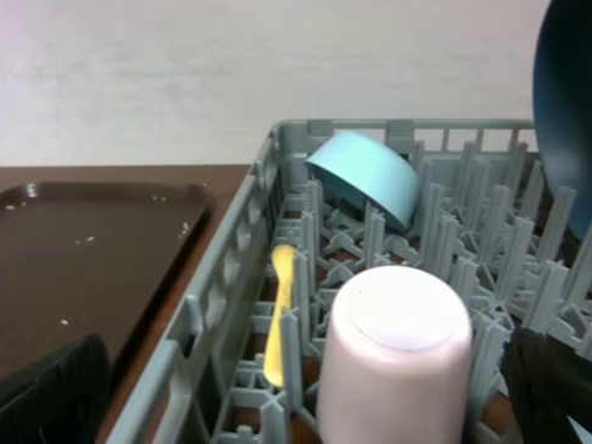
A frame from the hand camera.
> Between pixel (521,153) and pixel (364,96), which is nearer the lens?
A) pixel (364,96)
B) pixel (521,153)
B) pixel (521,153)
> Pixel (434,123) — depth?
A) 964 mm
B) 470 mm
B) 470 mm
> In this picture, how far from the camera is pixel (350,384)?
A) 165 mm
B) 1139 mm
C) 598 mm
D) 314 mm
A) 165 mm
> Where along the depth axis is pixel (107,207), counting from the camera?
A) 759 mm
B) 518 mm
B) 518 mm
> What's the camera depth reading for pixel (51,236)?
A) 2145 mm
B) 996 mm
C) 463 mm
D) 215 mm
C) 463 mm
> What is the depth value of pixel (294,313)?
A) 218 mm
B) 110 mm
A) 218 mm
